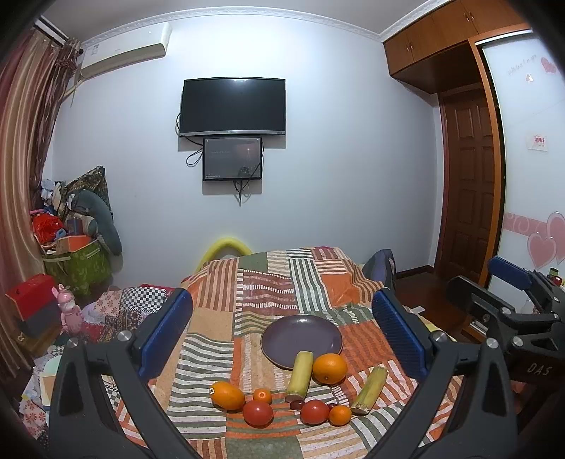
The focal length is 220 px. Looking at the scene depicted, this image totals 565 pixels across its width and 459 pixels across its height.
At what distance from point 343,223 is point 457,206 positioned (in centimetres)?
128.2

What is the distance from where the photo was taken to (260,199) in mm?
1510

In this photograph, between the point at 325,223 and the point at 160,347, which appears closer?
the point at 160,347

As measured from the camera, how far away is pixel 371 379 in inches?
11.70

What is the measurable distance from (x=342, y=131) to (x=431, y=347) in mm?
1731

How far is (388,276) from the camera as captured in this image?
60.90 inches

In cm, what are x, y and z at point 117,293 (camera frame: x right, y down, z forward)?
(-80.5, 31.8, 79.4)

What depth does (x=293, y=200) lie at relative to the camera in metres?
1.56

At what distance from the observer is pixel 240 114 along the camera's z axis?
1290 millimetres

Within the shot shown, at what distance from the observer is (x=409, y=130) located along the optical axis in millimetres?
1675

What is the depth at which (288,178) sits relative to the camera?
1.53 metres

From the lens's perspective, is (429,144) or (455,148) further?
(429,144)

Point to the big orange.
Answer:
(330, 368)

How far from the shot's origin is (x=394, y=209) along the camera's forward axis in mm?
1793

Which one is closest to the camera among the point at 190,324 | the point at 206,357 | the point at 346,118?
the point at 206,357

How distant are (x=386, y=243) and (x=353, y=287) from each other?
1351mm

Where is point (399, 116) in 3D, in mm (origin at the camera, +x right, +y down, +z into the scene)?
(1092, -1044, 1625)

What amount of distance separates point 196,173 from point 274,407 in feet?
4.63
